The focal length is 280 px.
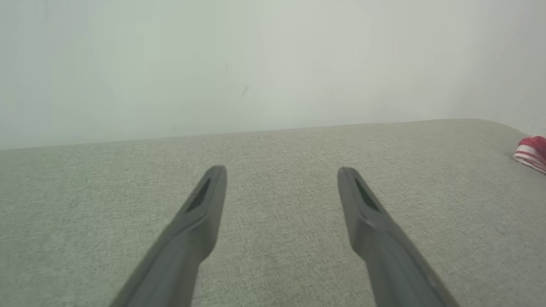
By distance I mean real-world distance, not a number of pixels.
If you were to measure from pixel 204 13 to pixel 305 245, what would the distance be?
0.38 m

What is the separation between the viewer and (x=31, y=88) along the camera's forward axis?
1.242ft

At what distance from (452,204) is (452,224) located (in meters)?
0.03

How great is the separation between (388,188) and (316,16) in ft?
1.18

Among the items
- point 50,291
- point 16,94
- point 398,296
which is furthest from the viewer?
point 16,94

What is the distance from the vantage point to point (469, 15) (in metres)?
0.62

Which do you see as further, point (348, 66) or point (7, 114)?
point (348, 66)

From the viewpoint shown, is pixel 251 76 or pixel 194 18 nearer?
pixel 194 18

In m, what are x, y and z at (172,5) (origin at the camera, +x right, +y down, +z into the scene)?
(-0.144, -0.214, 0.395)

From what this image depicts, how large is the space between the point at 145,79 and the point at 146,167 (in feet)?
0.78

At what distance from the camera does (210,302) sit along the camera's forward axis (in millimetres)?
144

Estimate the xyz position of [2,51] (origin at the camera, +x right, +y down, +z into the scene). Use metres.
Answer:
(-0.353, -0.134, 0.346)

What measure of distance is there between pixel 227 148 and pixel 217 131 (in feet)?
0.78

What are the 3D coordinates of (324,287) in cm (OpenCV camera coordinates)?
(2.9, 7.6, 16.0)

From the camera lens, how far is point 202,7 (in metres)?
0.41

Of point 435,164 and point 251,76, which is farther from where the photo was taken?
point 251,76

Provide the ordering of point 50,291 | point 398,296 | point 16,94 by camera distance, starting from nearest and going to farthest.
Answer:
1. point 398,296
2. point 50,291
3. point 16,94

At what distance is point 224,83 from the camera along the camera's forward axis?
483 millimetres

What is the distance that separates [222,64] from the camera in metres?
0.47

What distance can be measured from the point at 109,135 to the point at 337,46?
1.424ft

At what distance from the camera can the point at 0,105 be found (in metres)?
0.37

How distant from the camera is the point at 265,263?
168 mm

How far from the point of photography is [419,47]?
1.996 ft
